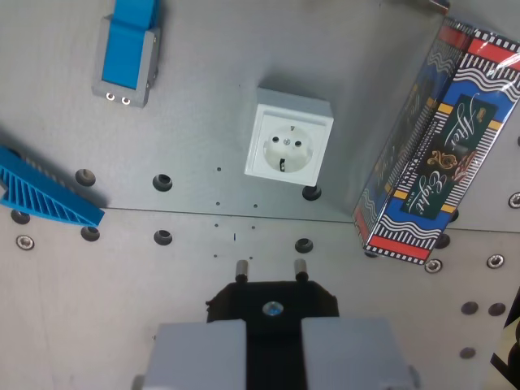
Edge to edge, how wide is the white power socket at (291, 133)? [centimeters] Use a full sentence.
Measured across, the white power socket at (291, 133) comes to 6 centimetres.

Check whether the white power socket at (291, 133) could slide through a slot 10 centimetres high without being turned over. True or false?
True.

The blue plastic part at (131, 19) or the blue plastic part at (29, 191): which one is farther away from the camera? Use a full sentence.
Looking at the blue plastic part at (131, 19) and the blue plastic part at (29, 191), the one further back is the blue plastic part at (29, 191).

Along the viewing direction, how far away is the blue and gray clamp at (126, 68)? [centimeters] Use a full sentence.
From the viewpoint of this photo, the blue and gray clamp at (126, 68) is 37 centimetres away.

